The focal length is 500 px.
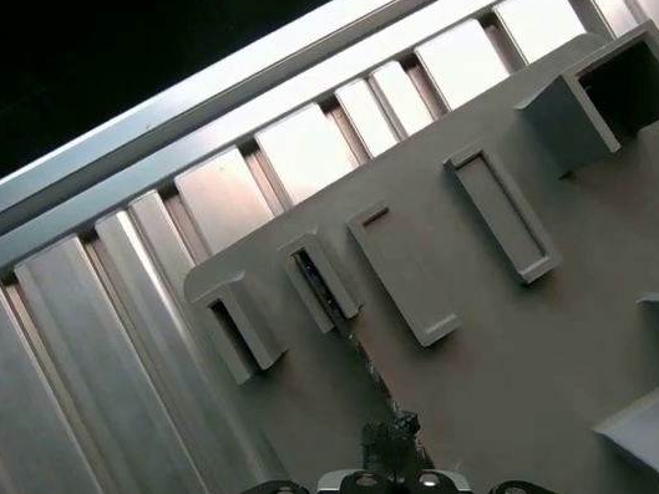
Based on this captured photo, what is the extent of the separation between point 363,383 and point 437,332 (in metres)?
0.04

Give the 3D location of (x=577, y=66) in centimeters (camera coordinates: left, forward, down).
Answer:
(-8.5, 16.3, -6.2)

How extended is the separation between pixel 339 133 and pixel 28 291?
0.489ft

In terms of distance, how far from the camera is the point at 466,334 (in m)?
0.20

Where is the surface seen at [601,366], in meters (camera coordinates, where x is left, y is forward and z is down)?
(-0.111, 0.196, 0.049)

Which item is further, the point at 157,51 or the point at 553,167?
the point at 157,51

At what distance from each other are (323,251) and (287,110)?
0.226 ft

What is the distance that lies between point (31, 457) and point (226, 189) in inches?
5.42

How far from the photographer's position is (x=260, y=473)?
206mm

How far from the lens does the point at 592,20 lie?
209mm

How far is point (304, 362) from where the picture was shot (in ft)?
0.67

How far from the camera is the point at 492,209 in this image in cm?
19.1

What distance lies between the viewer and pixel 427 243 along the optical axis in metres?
0.20

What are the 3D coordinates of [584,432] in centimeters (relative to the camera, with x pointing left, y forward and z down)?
(-10.4, 19.6, 7.6)

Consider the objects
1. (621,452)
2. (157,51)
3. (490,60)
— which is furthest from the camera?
(157,51)

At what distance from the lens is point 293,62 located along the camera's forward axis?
213 millimetres

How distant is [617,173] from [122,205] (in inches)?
8.26

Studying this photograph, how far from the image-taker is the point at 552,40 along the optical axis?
20.7 centimetres

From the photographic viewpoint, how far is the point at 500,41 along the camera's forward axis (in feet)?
0.69

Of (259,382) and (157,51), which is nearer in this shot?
(259,382)

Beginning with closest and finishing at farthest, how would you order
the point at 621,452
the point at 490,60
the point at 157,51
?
the point at 621,452 → the point at 490,60 → the point at 157,51

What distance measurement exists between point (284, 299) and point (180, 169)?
0.07 m
